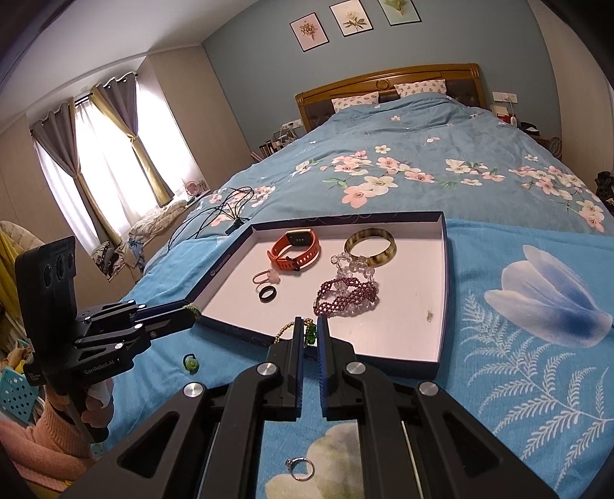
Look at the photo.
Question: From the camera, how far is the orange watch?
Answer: 321 mm

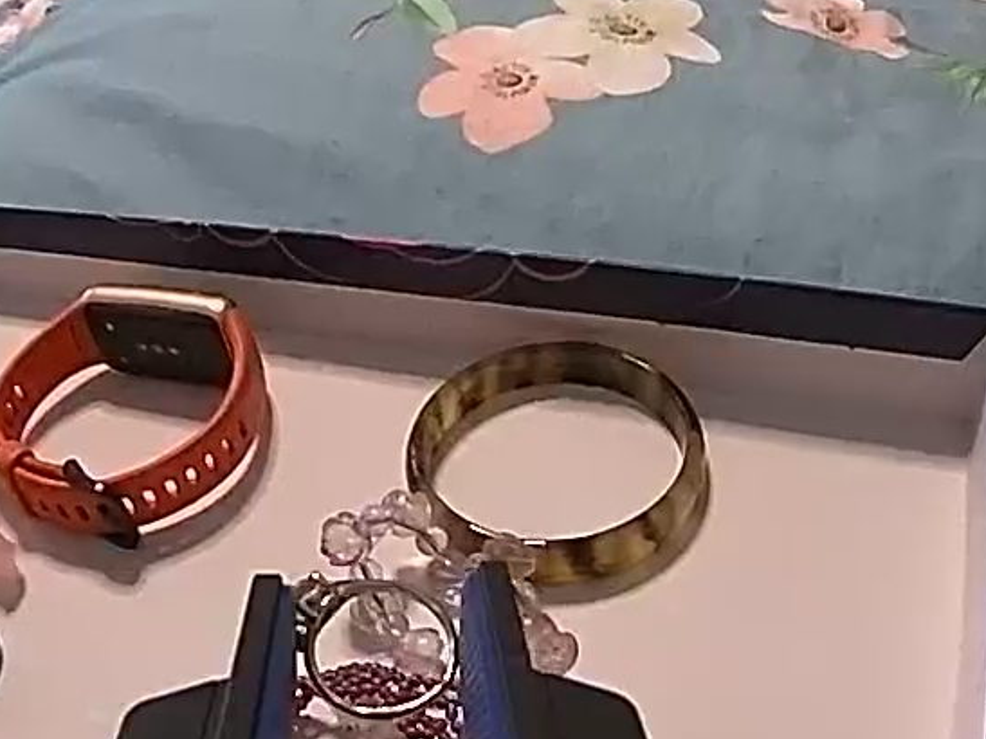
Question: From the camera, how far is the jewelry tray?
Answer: 182 mm

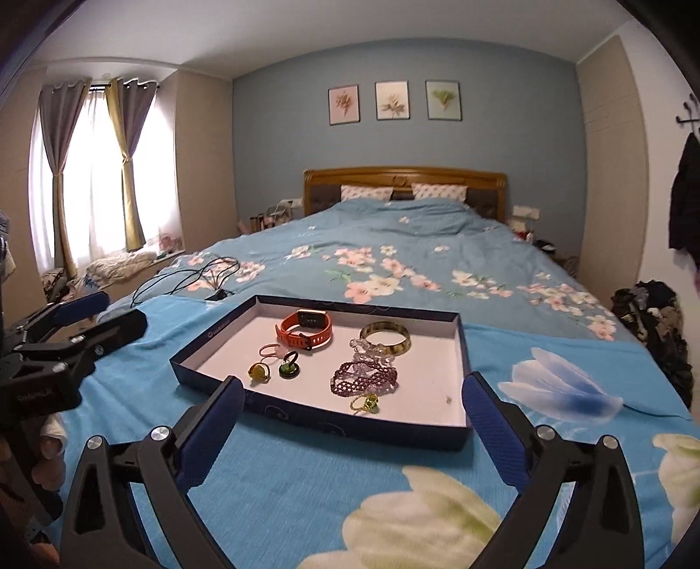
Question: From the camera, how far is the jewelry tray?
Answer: 217 mm

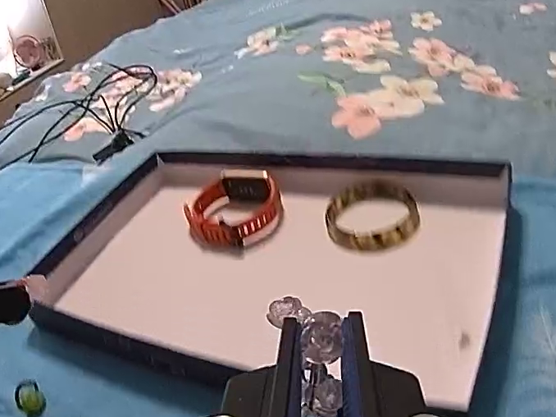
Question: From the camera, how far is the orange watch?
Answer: 378 mm

